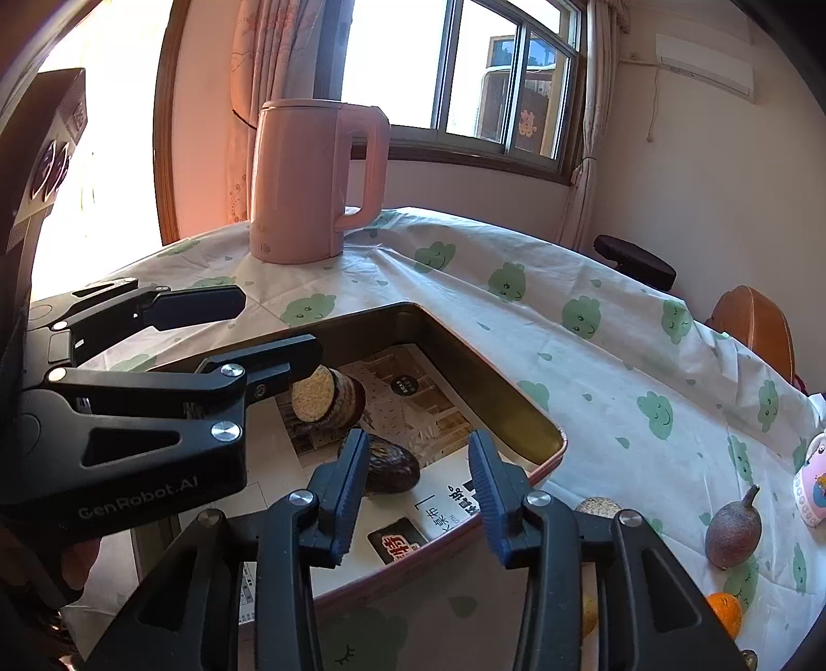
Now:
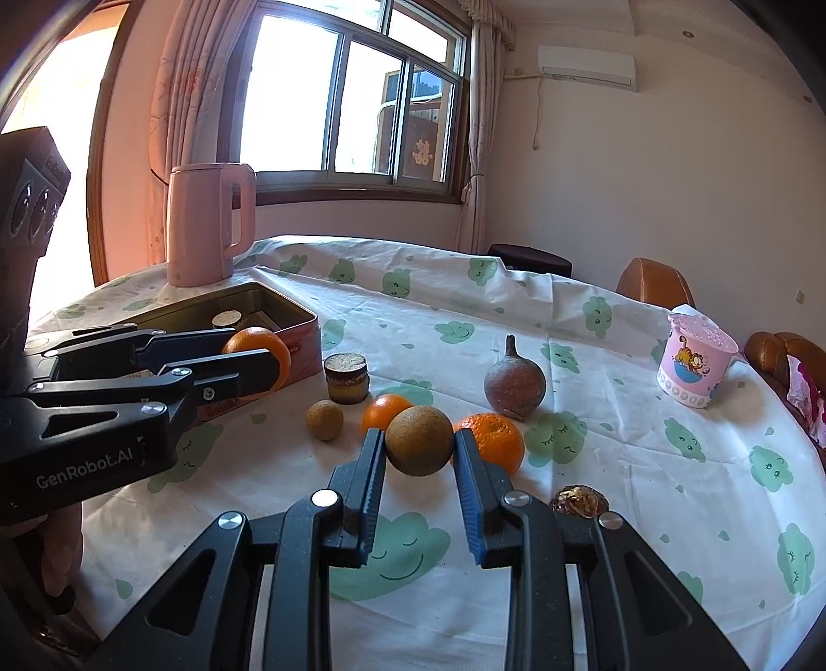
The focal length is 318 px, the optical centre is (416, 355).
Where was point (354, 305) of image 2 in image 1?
[538, 346]
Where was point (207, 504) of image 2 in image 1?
out of view
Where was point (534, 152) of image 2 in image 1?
[648, 145]
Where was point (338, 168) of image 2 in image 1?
[449, 129]
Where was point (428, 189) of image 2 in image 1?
[539, 164]
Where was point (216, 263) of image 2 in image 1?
[323, 235]
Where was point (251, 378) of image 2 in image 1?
moved
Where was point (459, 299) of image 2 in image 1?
[653, 357]
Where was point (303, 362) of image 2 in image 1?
hidden
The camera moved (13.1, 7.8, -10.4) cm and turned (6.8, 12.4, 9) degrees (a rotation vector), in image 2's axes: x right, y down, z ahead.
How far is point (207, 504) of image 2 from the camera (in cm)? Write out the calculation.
Same point in image 1: out of view, so can't triangulate
Depth by eye ~ 13.6 cm
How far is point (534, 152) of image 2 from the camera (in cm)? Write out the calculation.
Same point in image 1: (648, 145)
Lens distortion: too large to triangulate
Depth by eye ~ 200.3 cm
